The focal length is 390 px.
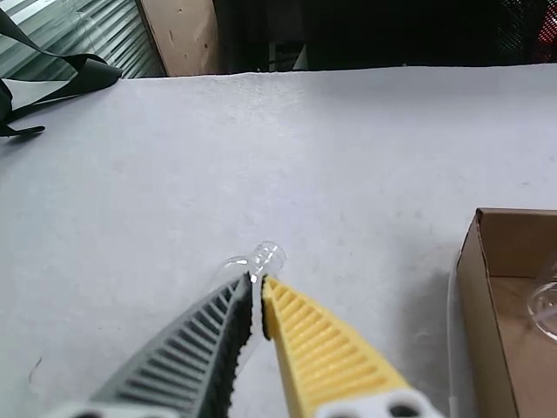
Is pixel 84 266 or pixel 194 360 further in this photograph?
pixel 84 266

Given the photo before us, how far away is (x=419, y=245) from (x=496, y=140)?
0.516 ft

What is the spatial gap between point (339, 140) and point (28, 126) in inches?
15.03

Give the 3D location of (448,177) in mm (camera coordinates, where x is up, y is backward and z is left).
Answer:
(30, -342, -148)

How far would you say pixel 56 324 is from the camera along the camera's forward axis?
276 millimetres

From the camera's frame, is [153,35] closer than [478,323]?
No

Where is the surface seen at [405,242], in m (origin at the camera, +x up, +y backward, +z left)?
(-0.024, -0.296, -0.095)

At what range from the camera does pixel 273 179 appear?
0.362 m

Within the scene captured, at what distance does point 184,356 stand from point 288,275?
0.643 feet

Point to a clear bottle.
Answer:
(267, 254)

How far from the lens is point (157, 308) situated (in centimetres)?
27.7

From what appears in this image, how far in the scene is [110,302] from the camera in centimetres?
28.4

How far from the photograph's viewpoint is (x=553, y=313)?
0.246 m

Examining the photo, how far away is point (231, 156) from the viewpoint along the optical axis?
0.394 meters

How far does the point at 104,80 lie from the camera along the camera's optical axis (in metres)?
0.541

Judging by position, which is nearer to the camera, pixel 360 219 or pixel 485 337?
pixel 485 337

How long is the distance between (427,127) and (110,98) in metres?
0.388

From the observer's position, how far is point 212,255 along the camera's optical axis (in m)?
0.306
